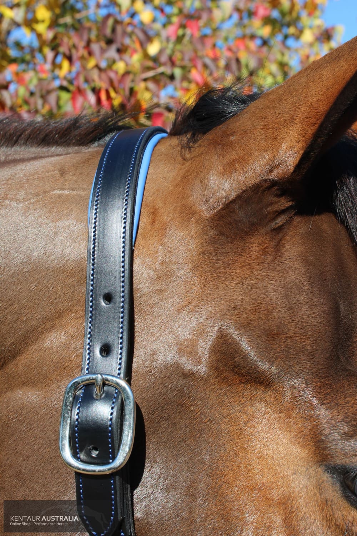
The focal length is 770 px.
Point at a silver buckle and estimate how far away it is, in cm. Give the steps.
Pixel: (126, 422)
Edges: (91, 474), (103, 374)
Size in pixels = √((103 - 91)² + (474 - 374)²) = 101 px
True size ≈ 5.2 cm
Distance from the camera = focal length · true size / size in pixels = 770 · 5.2 / 101 = 39.6 cm
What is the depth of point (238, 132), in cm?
42.2
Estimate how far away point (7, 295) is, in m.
0.433
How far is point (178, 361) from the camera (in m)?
0.408
